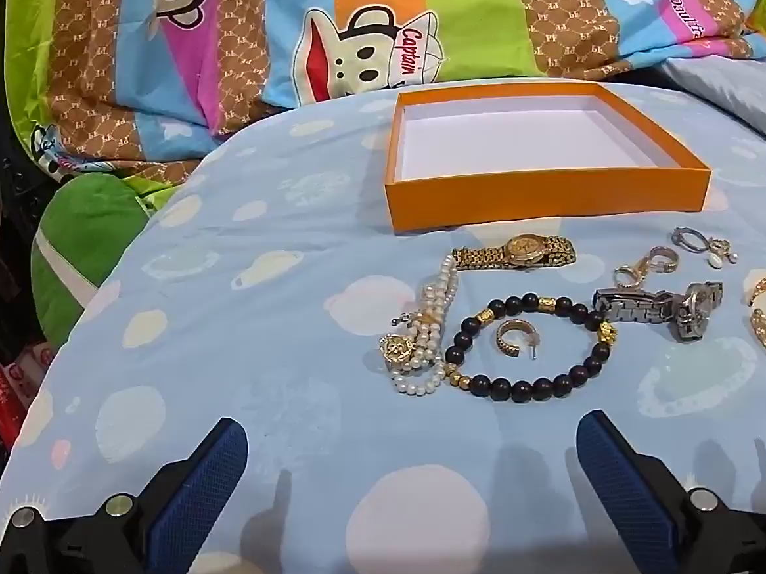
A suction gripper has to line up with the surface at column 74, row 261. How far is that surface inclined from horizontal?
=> roughly 56°
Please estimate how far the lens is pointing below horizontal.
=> roughly 41°
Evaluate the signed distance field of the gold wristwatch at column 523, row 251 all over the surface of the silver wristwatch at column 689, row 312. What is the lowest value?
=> roughly 0.035 m
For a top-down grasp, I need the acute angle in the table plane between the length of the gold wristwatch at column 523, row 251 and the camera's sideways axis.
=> roughly 14°
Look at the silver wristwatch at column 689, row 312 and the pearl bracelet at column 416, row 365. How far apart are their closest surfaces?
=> roughly 0.062 m
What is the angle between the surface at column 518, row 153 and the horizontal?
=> roughly 1°
